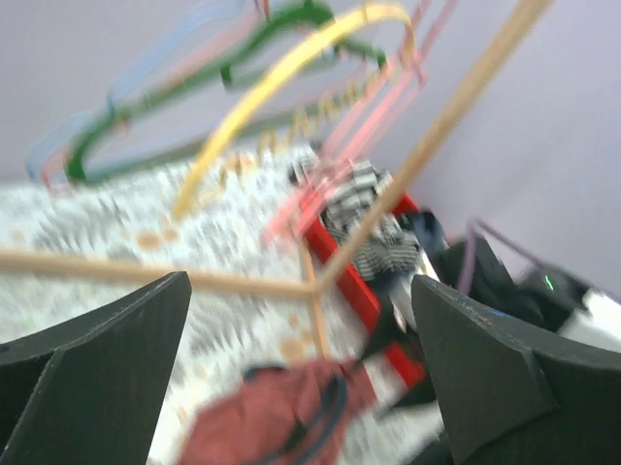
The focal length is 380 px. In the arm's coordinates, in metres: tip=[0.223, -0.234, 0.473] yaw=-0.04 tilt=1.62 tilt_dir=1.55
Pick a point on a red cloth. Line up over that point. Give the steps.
Red cloth: at (246, 425)
Spot straight below the gripper: below the image
Offset right in the image ≈ 0.083 m
Offset up in the image ≈ 0.061 m
Image right, in the arm's axes = (cos(yaw), sin(yaw)) = (cos(-0.04), sin(-0.04)) = (0.999, -0.040)
Image up, in the arm's axes = (-sin(yaw), cos(yaw)) = (0.040, 0.999)
Move = offset right × image right + offset up × image up = 0.083 × (0.999, -0.040) + 0.061 × (0.040, 0.999) = (0.085, 0.058) m
New position = tip + move = (0.223, -0.234) + (0.085, 0.058) = (0.308, -0.176) m
Length of the move = √(0.085² + 0.058²) = 0.103 m
Already lined up (within 0.02 m)? 0.103 ≥ 0.02, so no
